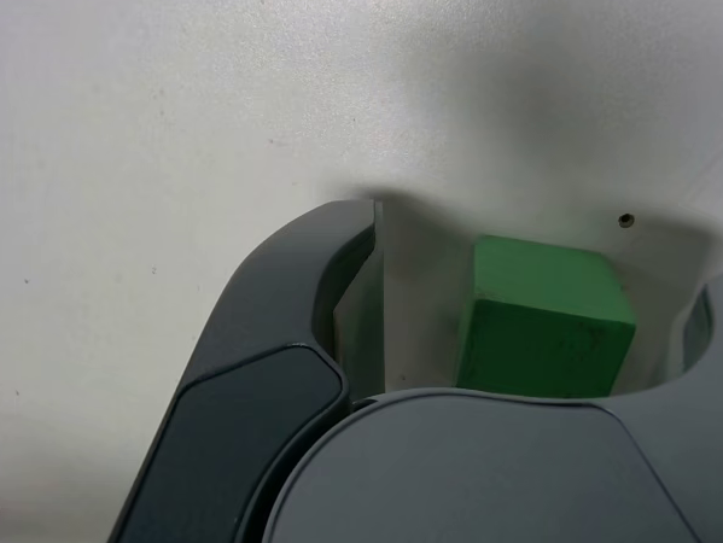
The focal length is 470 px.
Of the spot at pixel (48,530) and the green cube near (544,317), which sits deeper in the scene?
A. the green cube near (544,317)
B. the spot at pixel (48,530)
B.
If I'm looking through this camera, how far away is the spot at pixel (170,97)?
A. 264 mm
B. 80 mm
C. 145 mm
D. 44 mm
C.
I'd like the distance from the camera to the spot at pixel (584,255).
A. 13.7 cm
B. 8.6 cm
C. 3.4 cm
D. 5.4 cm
A.
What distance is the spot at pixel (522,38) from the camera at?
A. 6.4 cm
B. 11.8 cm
B.
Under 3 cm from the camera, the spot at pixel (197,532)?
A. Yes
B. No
B.
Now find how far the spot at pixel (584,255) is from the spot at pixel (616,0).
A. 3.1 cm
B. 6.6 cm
B.
